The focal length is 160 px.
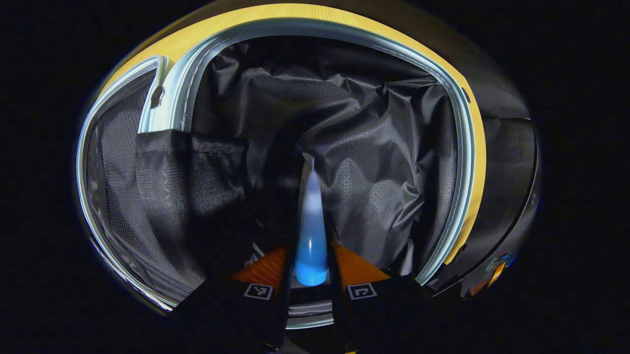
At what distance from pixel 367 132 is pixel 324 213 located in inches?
3.71

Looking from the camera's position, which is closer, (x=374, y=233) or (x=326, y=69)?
(x=326, y=69)

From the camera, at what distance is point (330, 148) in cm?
12.9

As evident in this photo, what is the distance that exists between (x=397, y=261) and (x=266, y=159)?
0.22m

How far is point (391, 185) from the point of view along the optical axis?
14.9 cm

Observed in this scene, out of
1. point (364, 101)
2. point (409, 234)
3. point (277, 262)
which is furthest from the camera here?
point (409, 234)

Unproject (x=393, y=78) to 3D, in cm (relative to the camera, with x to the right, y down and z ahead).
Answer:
(8.0, -11.5, 11.1)

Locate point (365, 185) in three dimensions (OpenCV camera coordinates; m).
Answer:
(0.048, 0.007, 0.142)

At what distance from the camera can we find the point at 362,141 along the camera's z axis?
135 mm

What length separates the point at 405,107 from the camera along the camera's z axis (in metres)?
0.13

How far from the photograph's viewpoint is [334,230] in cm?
14.5

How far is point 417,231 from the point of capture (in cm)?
15.6

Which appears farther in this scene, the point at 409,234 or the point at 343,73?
the point at 409,234

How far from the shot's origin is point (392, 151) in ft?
0.47

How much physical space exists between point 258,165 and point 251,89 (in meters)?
0.07

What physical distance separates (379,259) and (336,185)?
0.442 ft

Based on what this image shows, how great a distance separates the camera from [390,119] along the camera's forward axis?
13.5 centimetres

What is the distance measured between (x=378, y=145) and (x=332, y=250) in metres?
0.12

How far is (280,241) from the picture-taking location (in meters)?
0.14

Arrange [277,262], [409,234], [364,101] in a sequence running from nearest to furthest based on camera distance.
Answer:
[277,262] → [364,101] → [409,234]

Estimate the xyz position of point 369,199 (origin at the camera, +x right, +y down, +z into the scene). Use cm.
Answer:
(5.5, 2.3, 14.6)

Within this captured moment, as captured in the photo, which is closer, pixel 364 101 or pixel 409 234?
pixel 364 101

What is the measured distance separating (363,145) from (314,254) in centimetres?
11.5
